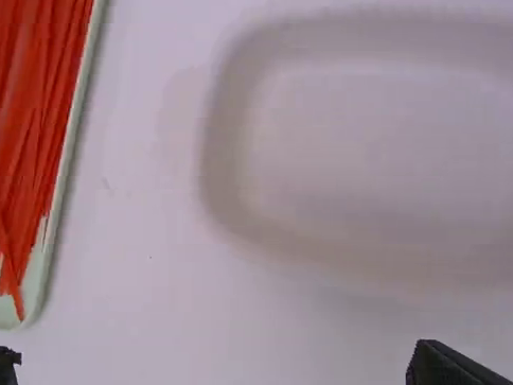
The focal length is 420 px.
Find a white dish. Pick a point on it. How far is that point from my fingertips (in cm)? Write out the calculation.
Where the fingertips would meet: at (215, 367), depth ≈ 9.5 cm
White dish: at (370, 158), depth ≈ 24.2 cm
Forward = object depth - fingertip depth = 24.2 - 9.5 = 14.7 cm
Right of the fingertips ≈ 9.1 cm
Down from the fingertips ≈ -6.8 cm
Distance = √(forward² + right² + down²) = √(14.7² + 9.1² + (-6.8)²) = 18.6 cm
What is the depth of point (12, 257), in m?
0.327
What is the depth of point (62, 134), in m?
0.311
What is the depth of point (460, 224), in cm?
22.6
